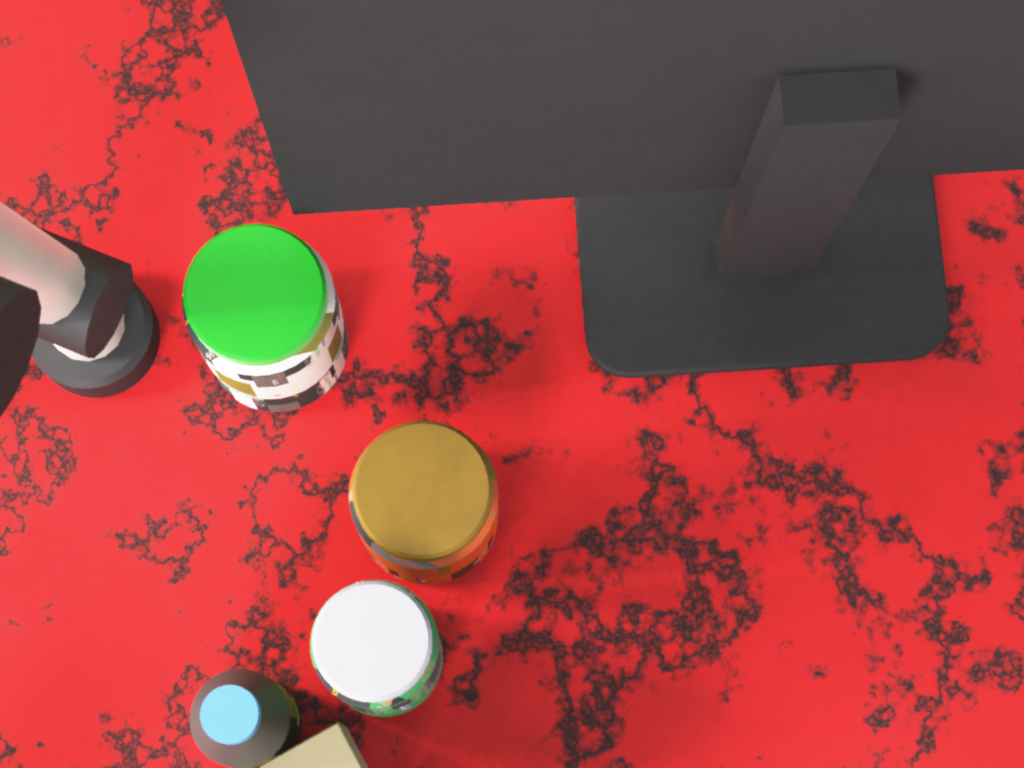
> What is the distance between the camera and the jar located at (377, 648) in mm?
1005
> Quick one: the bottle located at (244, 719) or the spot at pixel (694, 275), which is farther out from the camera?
spot at pixel (694, 275)
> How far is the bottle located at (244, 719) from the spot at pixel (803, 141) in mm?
407
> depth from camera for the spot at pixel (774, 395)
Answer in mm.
1158
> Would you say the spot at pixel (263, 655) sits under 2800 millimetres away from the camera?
yes
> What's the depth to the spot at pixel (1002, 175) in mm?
1190
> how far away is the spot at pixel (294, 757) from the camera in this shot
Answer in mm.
1046
